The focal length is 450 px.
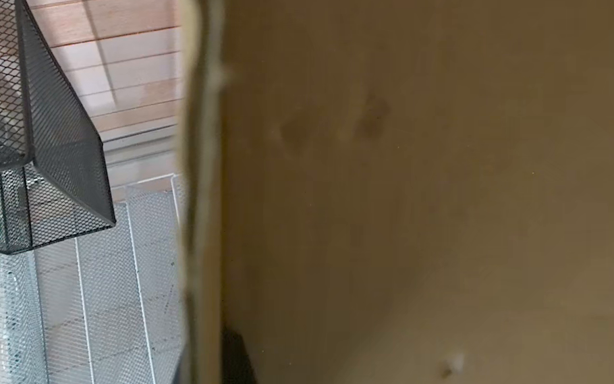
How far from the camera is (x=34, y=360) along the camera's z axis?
1.906ft

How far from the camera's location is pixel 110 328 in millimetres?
640

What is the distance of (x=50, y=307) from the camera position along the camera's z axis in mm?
617

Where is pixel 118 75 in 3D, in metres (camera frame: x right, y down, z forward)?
(-0.219, -0.125, 0.482)

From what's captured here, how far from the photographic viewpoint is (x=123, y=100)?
21.80 inches

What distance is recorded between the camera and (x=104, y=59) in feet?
1.45

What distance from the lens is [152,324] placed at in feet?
2.14

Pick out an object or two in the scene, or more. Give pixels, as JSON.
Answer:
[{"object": "paper box", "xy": [540, 126]}]

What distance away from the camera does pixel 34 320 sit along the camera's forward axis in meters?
0.59

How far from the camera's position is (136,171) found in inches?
26.56
